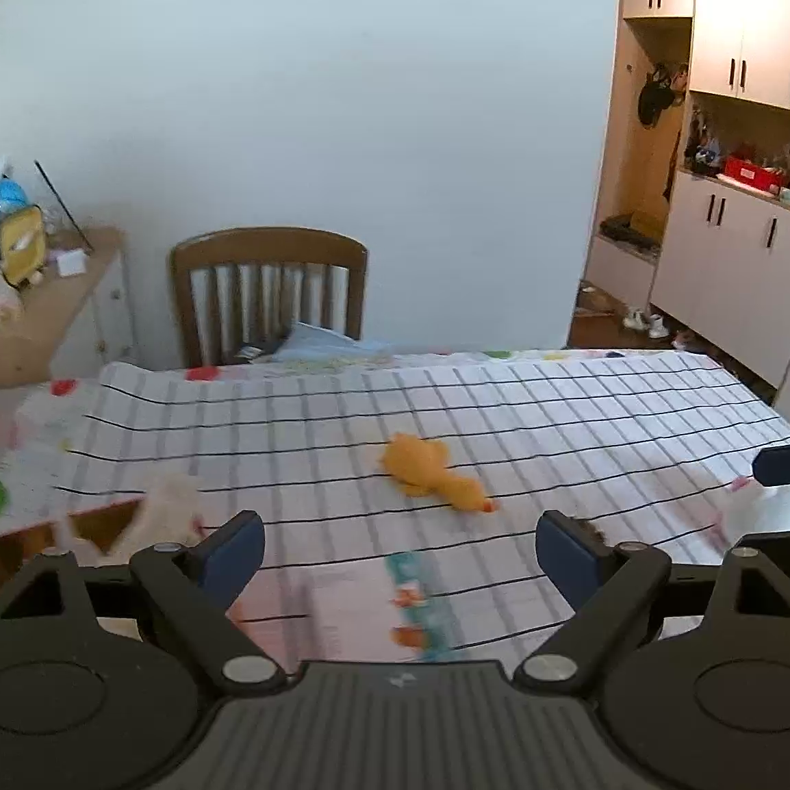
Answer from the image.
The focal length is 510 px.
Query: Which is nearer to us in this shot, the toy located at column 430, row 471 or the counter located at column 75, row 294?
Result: the toy
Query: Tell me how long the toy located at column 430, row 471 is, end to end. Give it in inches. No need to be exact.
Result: 4 in
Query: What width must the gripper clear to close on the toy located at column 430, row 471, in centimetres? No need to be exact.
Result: 5 cm
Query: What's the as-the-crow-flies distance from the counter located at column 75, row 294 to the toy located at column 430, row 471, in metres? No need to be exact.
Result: 0.72 m
